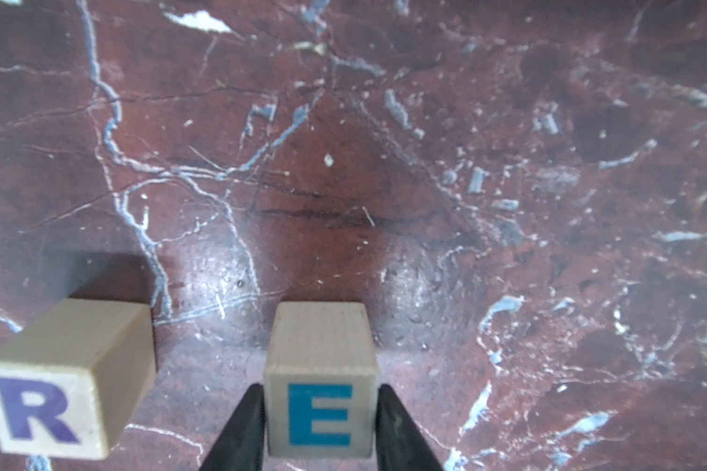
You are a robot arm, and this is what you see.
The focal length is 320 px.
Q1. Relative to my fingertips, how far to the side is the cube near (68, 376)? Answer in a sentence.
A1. I'd say 6.4cm to the left.

